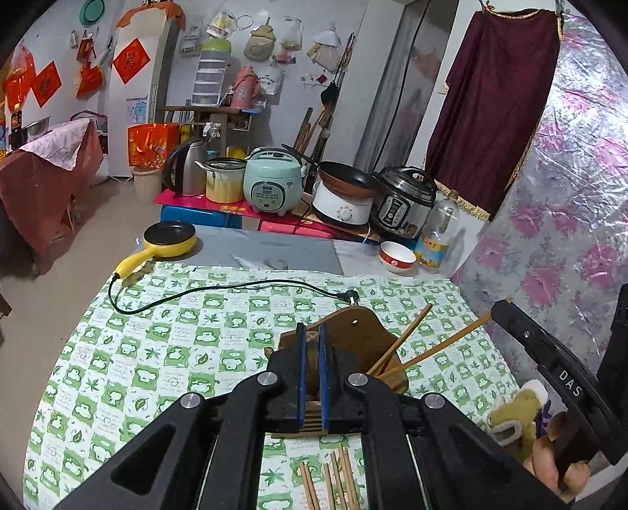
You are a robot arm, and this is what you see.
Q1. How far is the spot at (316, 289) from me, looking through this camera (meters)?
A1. The spot at (316, 289) sits about 0.559 m away.

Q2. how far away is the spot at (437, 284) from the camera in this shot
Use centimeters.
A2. Depth: 70.8 cm.

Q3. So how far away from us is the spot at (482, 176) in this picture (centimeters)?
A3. I'd estimate 69.5 cm.

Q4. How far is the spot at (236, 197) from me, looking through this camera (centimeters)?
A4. 87.7 cm from the camera.

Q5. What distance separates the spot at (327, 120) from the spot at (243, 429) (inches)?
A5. About 91.7 in, straight-line.

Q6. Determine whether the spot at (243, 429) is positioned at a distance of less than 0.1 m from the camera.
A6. yes

